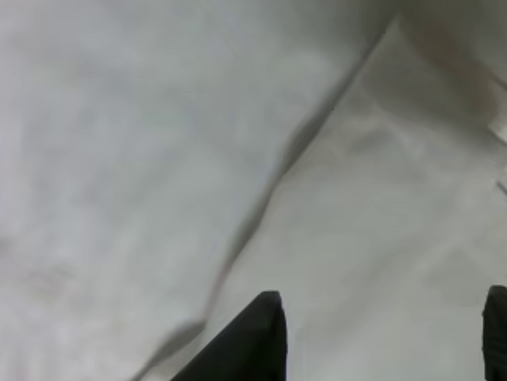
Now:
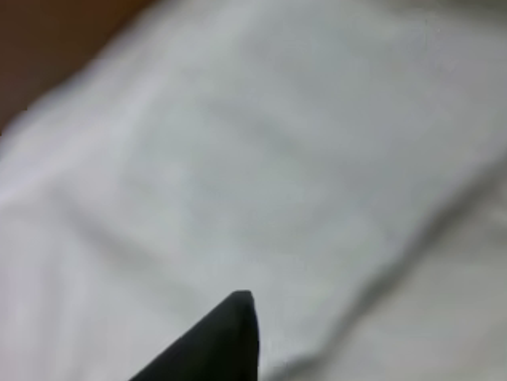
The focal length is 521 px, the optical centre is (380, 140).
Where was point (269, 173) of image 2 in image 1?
[105, 117]
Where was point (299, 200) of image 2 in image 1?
[145, 144]
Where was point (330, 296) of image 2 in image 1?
[201, 249]
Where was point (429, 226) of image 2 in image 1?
[292, 150]
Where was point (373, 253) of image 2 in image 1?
[237, 192]
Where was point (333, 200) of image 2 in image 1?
[182, 137]
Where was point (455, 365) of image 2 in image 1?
[348, 304]
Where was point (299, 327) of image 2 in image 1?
[176, 289]
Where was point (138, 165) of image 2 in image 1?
out of view
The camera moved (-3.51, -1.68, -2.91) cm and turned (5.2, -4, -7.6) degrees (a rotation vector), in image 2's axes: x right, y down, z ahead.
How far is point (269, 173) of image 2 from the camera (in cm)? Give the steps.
In image 1: (105, 117)
Lens distortion: small
With the camera's turn undone = (105, 117) rotated by (-5.2, 4, 7.6) degrees = (153, 132)
Disparity in x = 153 - 269 = -116 px
Pixels from centre = 153 - 380 = -227 px
Depth = (focal length * move right - pixels from centre * move ahead) / disparity = (521 * (-3.51) - (-227) * (-2.91)) / (-116) = (-1828.71 - 660.57) / (-116) = -2489.28 / (-116) = 21.5 cm
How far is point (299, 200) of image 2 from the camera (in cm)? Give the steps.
In image 1: (145, 144)
Lens distortion: small
With the camera's turn undone = (145, 144) rotated by (-5.2, 4, 7.6) degrees = (185, 163)
Disparity in x = 185 - 299 = -114 px
Pixels from centre = 185 - 380 = -195 px
Depth = (focal length * move right - pixels from centre * move ahead) / disparity = (521 * (-3.51) - (-195) * (-2.91)) / (-114) = (-1828.71 - 567.45) / (-114) = -2396.16 / (-114) = 21.0 cm
